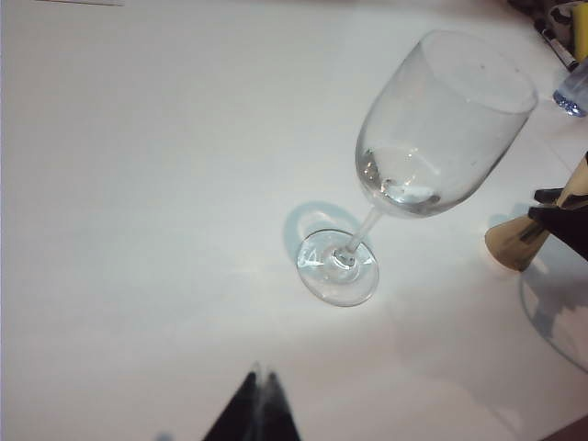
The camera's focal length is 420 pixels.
Weighing the spot at pixel (x=324, y=216) against the spot at pixel (x=32, y=388) for camera distance, the nearer is the spot at pixel (x=32, y=388).
In this image, the depth of the spot at pixel (x=545, y=299) is roughly 407 millimetres.
The spot at pixel (x=482, y=386) sits 334 millimetres from the camera.
The distance between the lens and the spot at pixel (x=228, y=120) is 421 millimetres.
Looking at the spot at pixel (x=556, y=39) and the spot at pixel (x=457, y=85), what sits nearer the lens is the spot at pixel (x=457, y=85).
The real-world distance between the spot at pixel (x=545, y=299) and the spot at pixel (x=457, y=85) is approximately 282 millimetres.
